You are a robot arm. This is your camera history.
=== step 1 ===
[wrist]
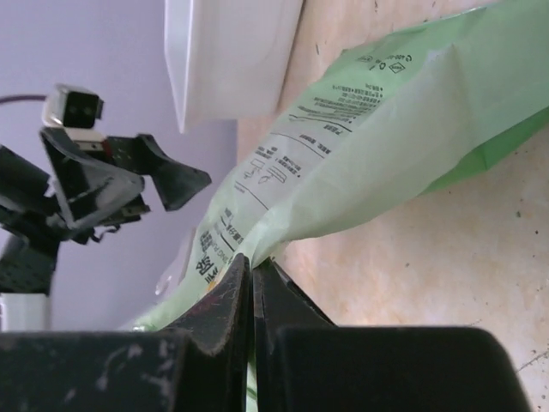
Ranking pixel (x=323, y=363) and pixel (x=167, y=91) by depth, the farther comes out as pixel (x=167, y=91).
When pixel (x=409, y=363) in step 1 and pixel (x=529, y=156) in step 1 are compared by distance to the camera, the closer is pixel (x=409, y=363) in step 1.
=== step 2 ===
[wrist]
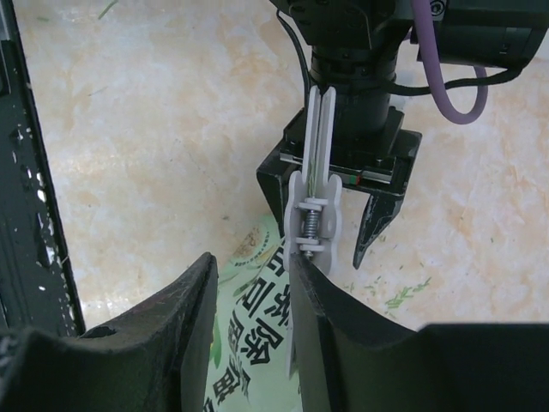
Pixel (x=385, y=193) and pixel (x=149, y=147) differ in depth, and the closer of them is pixel (x=385, y=193).
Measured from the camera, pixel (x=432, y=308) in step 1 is 0.29m away.
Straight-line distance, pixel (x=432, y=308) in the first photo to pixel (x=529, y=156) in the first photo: 0.13m.
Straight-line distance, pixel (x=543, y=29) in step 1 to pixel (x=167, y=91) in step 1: 0.71m.
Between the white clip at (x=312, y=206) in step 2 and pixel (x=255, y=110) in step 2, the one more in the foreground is the white clip at (x=312, y=206) in step 2.
